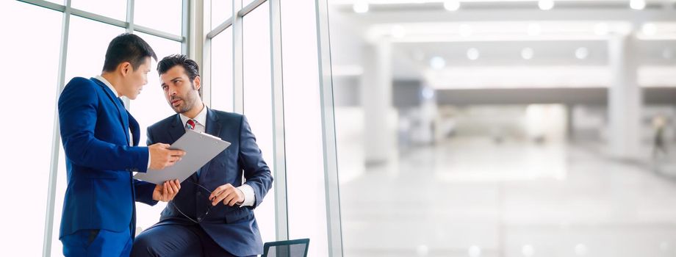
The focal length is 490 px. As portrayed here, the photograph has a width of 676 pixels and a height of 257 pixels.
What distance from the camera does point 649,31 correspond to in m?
1.31

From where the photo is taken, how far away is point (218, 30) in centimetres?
533

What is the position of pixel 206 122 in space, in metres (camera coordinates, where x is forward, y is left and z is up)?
(2.23, 0.60, 0.03)

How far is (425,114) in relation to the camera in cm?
175

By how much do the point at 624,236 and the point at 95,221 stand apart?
1634mm

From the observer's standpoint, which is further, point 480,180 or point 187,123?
point 187,123

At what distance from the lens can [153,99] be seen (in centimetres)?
525

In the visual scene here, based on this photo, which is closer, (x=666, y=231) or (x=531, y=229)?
(x=666, y=231)

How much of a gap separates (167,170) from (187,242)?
13.8 inches

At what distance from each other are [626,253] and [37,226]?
448 cm

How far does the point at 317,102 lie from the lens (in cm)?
342

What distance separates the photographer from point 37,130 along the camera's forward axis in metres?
4.27

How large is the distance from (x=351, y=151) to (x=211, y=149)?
2.52ft

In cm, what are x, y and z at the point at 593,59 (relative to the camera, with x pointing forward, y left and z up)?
(142, -74, 20)

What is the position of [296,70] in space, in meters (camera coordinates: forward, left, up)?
(3.67, 0.31, 0.44)

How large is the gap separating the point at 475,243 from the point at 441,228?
0.42ft

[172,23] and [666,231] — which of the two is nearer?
[666,231]

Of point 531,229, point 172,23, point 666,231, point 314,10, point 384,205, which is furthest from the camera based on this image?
point 172,23

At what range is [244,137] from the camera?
2.20 meters

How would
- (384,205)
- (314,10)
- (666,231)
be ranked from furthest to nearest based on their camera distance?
(314,10) → (384,205) → (666,231)

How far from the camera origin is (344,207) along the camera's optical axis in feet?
8.33

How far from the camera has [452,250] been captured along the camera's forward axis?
5.79ft

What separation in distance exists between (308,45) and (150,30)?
2.36 m
